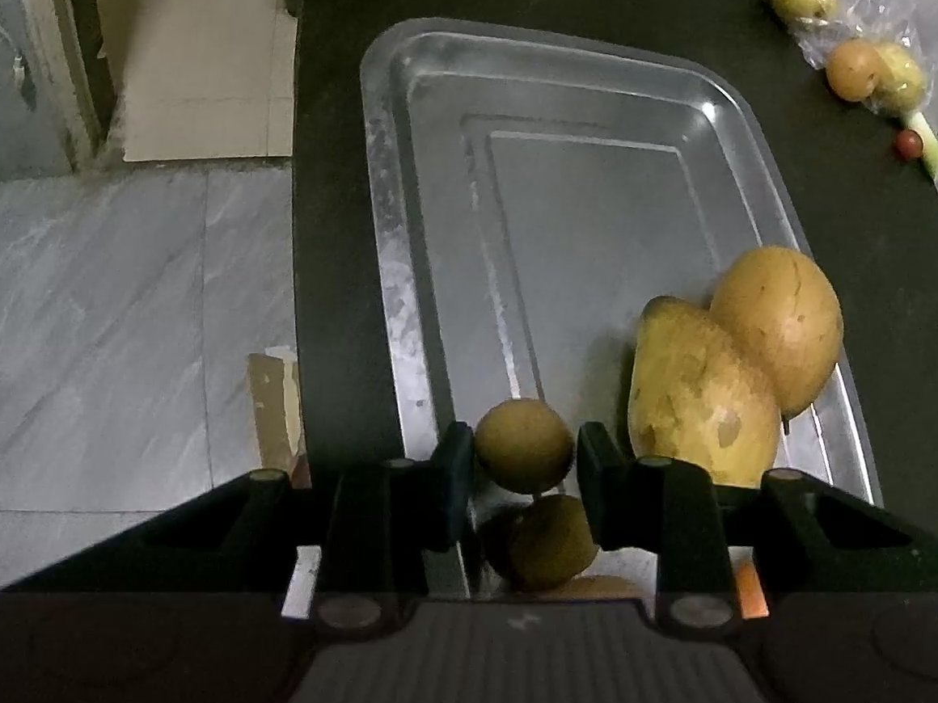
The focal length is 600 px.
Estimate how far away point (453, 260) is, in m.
0.22
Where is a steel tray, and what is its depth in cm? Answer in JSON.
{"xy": [392, 186], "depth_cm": 20.3}
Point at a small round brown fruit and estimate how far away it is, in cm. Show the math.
Position in the image: (523, 446)
Edges: (517, 493), (529, 398)
Span in the image = √((529 − 517)² + (493 − 398)²) = 96 px
Real span ≈ 2.7 cm
Depth = focal length × real span ÷ span in the image = 600 × 2.7 ÷ 96 = 16.9 cm
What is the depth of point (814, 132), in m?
0.36
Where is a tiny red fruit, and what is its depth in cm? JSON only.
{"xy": [907, 143], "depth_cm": 39.7}
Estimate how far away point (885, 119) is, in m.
0.42
